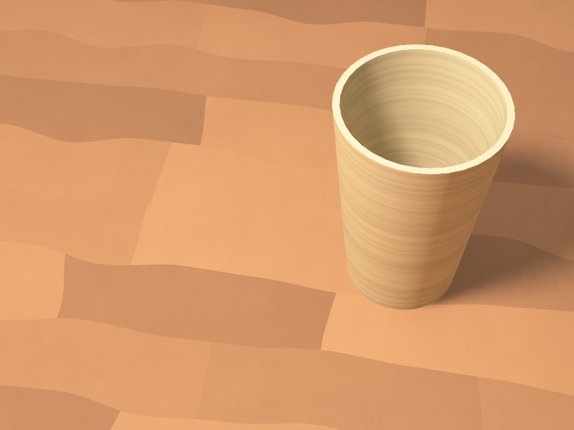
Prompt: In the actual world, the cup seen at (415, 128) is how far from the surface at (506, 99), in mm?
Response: 59 mm

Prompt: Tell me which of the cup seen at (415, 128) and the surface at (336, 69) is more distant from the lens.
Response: the surface at (336, 69)

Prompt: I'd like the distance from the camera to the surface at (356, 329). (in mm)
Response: 505 mm

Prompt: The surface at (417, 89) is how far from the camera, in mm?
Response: 481 mm

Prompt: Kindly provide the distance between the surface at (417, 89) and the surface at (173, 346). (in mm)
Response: 159 mm

